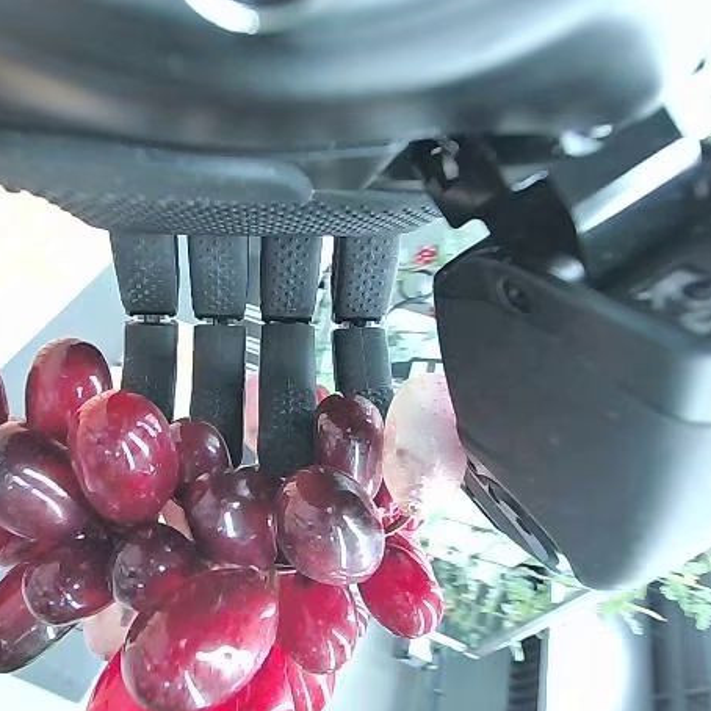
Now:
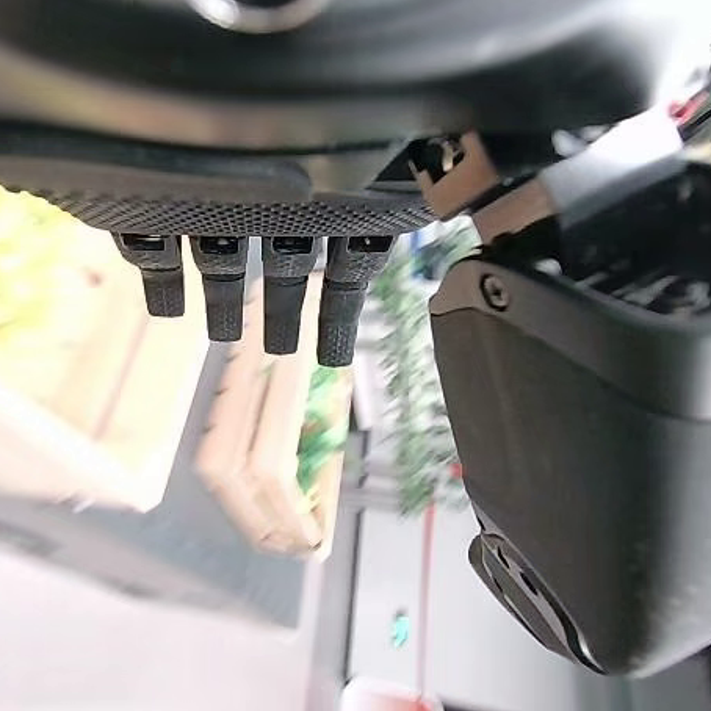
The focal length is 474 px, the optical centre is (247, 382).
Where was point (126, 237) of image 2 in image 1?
on the gripper
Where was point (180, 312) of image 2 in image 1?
moved
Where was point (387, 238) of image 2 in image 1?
on the gripper
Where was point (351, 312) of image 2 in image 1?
moved
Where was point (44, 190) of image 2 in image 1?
on the gripper
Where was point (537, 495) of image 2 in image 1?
on the gripper
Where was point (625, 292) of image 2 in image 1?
on the gripper
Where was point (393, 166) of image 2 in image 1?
on the gripper
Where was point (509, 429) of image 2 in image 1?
on the gripper
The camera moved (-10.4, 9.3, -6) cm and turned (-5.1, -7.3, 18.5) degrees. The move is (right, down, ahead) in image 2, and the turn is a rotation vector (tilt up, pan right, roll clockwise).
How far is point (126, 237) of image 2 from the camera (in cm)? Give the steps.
Same point in image 1: it moves with the camera, so can't triangulate
Depth: about 11.1 cm
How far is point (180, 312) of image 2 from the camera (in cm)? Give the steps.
Same point in image 1: it moved, so can't triangulate
Depth: about 15.7 cm
